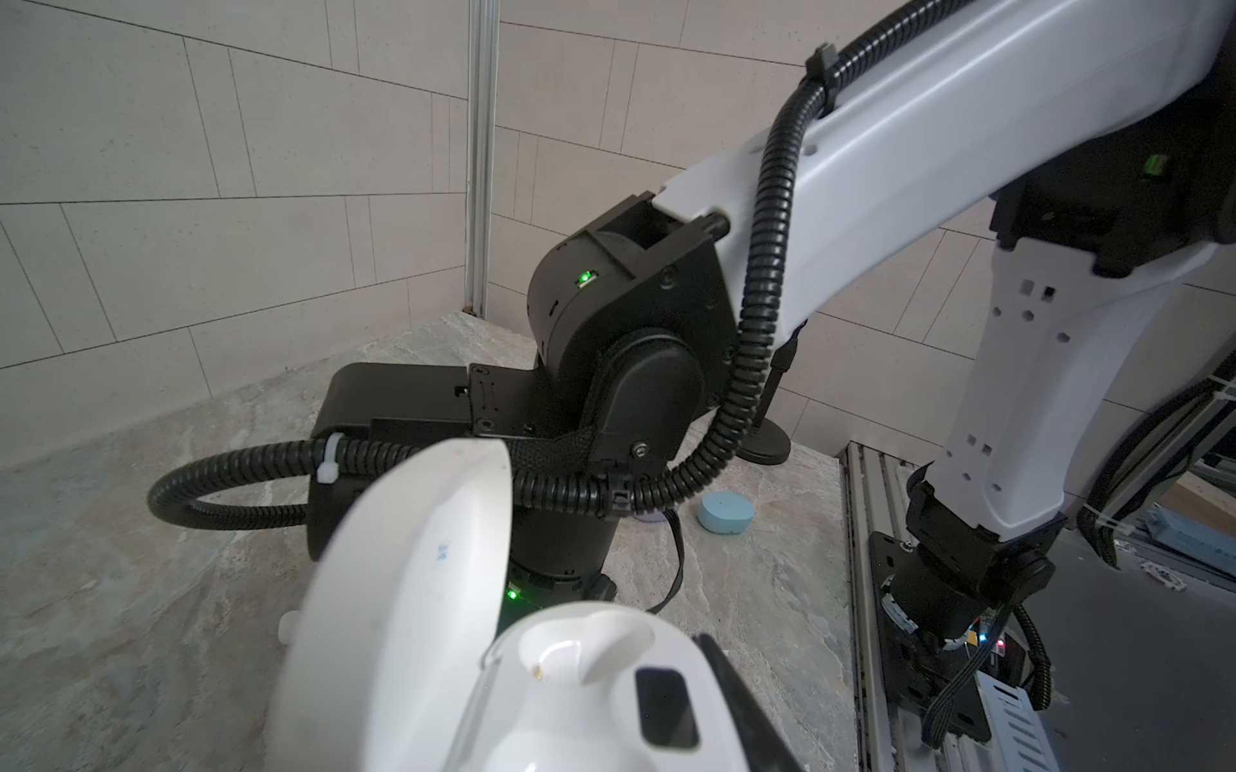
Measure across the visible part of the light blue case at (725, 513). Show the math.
Physical size ≈ 5.6 cm
Edge pixels: (701, 505), (751, 522)
Apparent size = √((751 - 701)² + (522 - 505)²) = 53 px
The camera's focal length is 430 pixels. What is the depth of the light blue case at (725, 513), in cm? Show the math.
Depth = focal length × physical size / apparent size = 430 × 5.6 / 53 = 45.4 cm
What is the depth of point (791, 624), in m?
0.391
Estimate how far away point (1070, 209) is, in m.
0.206
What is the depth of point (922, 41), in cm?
13.9
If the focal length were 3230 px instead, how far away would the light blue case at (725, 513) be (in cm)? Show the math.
Depth = focal length × physical size / apparent size = 3230 × 5.6 / 53 = 341.3 cm
